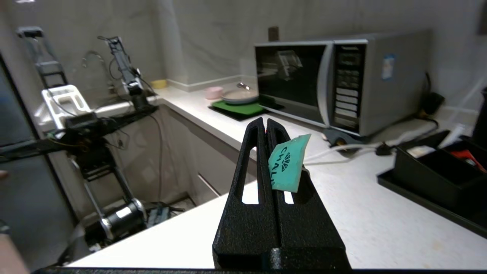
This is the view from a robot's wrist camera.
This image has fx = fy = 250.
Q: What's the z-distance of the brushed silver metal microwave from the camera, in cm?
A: 68.8 centimeters.
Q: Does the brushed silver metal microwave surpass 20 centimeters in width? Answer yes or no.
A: yes
